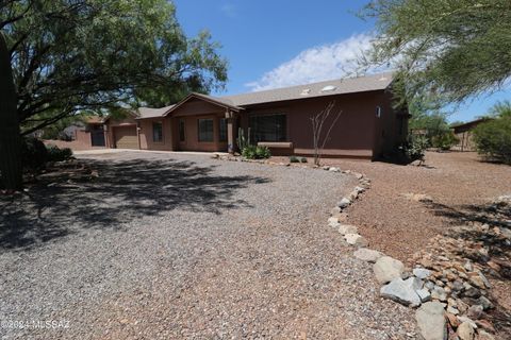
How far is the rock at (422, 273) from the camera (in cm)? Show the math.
Edges: (412, 270), (430, 275)
Physical span ≈ 20.9 cm
Apparent span = sqrt((430 - 412)^2 + (275 - 270)^2) = 19 px
Focal length ≈ 280 px
Distance from the camera = focal length * physical span / apparent span = 280 * 20.9 / 19 = 308.0 cm
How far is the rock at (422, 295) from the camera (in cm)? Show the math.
Edges: (420, 288), (427, 301)
Physical span ≈ 14.1 cm
Apparent span = sqrt((427 - 420)^2 + (301 - 288)^2) = 15 px
Distance from the camera = focal length * physical span / apparent span = 280 * 14.1 / 15 = 263.2 cm
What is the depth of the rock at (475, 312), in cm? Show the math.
Edges: (467, 312), (484, 312)
Physical span ≈ 16.6 cm
Apparent span = 484 - 467 = 17 px
Distance from the camera = focal length * physical span / apparent span = 280 * 16.6 / 17 = 273.4 cm
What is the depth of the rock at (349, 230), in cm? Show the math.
Edges: (337, 230), (357, 228)
Physical span ≈ 30.8 cm
Apparent span = sqrt((357 - 337)^2 + (230 - 228)^2) = 20 px
Distance from the camera = focal length * physical span / apparent span = 280 * 30.8 / 20 = 431.2 cm
